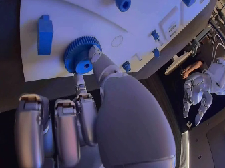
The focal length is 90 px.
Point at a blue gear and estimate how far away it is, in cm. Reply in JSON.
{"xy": [81, 54], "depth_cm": 11.6}
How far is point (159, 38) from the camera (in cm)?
20.9
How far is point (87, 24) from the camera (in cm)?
9.7
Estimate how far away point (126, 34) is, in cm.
14.4
